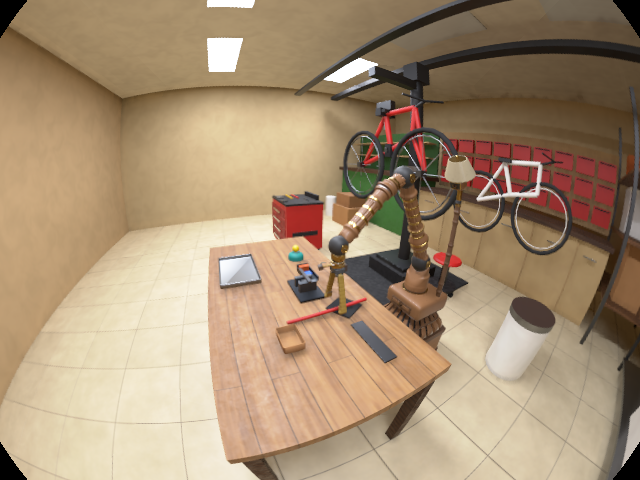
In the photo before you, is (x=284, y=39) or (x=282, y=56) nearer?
(x=284, y=39)

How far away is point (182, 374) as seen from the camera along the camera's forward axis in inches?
57.40

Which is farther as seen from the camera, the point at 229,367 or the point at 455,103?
the point at 455,103

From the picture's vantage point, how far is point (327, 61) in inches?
151.13

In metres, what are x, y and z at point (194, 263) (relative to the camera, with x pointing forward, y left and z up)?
(3.465, 2.134, -0.400)

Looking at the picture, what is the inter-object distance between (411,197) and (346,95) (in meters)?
5.204

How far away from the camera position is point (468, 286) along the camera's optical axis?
2921mm

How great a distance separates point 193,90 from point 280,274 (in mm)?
6187

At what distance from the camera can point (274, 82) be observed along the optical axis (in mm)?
5145

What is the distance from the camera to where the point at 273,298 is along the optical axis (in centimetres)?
129.5

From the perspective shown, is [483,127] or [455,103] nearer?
[483,127]

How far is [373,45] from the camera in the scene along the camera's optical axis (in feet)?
7.178

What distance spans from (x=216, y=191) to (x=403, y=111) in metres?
5.378

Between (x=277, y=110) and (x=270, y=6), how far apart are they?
407.3cm

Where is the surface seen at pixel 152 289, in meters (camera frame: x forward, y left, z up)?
(2.592, 2.390, -0.706)

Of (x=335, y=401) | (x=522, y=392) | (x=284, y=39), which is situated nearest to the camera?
(x=335, y=401)

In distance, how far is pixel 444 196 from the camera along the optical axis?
154.37 inches

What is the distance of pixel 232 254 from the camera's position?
1.871 meters

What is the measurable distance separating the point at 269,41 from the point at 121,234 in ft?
18.967

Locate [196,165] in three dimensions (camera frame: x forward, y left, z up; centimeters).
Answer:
(542.0, 340.1, 205.1)

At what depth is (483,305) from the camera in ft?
7.989

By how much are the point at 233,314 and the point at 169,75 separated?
563.5cm

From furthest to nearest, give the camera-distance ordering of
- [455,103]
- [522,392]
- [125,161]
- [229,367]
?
[455,103]
[125,161]
[522,392]
[229,367]
